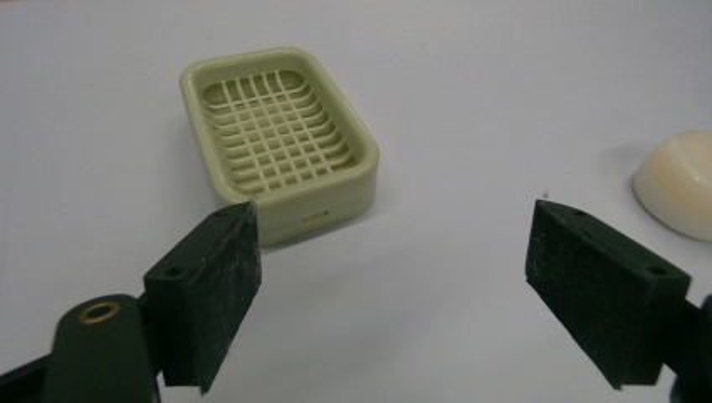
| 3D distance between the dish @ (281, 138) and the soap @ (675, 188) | 22 centimeters |
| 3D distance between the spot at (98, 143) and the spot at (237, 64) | 10 centimeters |
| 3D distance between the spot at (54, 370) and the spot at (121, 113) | 23 centimeters |
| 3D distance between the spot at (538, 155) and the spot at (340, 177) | 15 centimeters |
